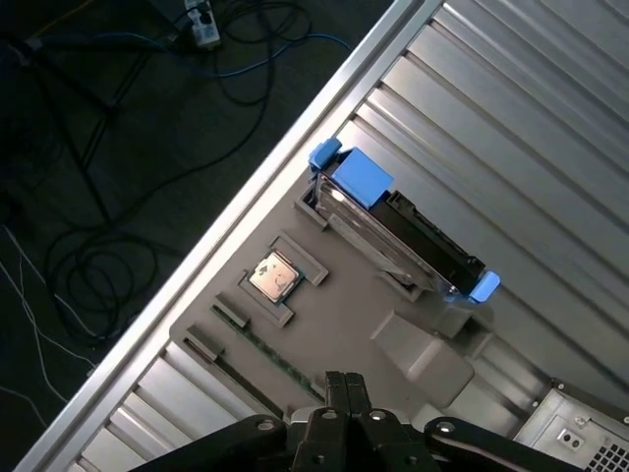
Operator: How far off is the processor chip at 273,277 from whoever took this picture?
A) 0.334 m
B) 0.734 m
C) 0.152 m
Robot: A
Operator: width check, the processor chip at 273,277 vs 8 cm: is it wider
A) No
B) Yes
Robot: A
